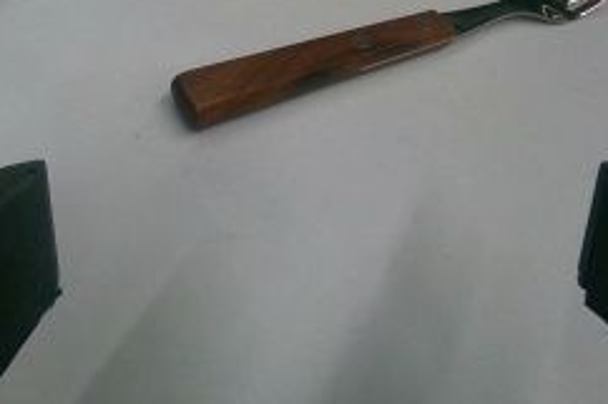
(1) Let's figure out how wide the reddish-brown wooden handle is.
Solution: approx. 0.015 m
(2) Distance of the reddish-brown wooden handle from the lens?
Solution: approx. 0.154 m
